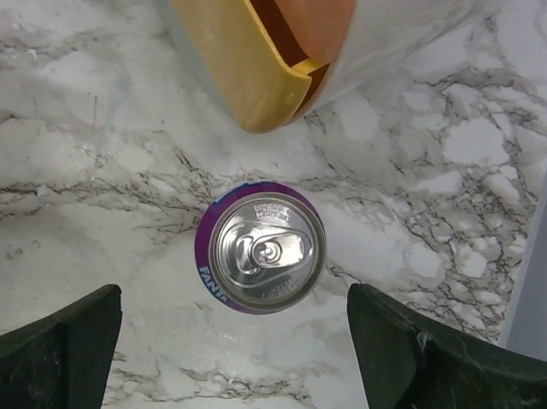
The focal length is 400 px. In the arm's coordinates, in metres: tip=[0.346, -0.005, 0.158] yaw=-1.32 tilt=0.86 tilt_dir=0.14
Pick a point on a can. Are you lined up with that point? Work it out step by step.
Can: at (261, 238)
Going straight down, the gripper lands at: (227, 281)
Gap right in the image ~ 0.015 m
Gap up in the image ~ 0.020 m
Image right, in the arm's axes = (cos(yaw), sin(yaw)) = (cos(-1.32), sin(-1.32)) = (0.248, -0.969)
Image up, in the arm's axes = (-sin(yaw), cos(yaw)) = (0.969, 0.248)
Move = gap right * image right + gap up * image up = 0.015 * (0.248, -0.969) + 0.020 * (0.969, 0.248) = (0.023, -0.010) m
Target = tip + move = (0.346, -0.005) + (0.023, -0.010) = (0.369, -0.015) m
Length of the move = sqrt(0.023**2 + (-0.010)**2) = 0.025 m
Lined up (within 0.02 m)? 0.025 >= 0.02, so no
